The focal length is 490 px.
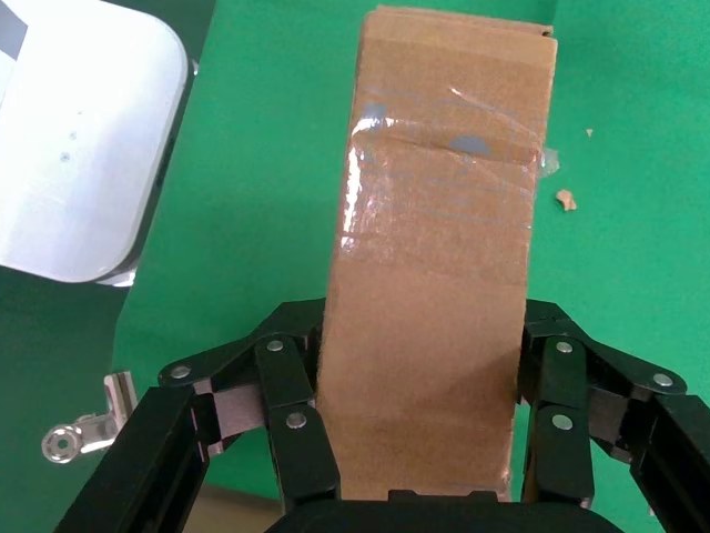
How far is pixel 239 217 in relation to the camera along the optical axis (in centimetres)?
38.3

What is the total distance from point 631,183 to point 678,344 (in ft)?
0.427

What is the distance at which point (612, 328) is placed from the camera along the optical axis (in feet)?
1.165

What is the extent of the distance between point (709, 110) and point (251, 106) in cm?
37.1

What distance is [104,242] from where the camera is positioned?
17.59 inches

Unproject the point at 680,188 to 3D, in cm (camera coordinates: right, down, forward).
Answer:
(26.0, -6.3, 36.6)

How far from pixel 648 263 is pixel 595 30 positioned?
0.198m

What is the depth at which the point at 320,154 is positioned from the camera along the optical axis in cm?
38.2

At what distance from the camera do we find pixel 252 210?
0.383 m

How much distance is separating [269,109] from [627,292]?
0.316 m

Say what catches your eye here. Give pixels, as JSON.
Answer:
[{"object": "cardboard box", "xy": [437, 257]}, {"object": "clear tape", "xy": [437, 132]}]

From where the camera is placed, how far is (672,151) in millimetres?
370

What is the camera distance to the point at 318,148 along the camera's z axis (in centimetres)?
38.2

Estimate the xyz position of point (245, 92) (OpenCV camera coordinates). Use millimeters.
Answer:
(-87, -140, 397)

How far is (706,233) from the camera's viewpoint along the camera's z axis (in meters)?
0.360
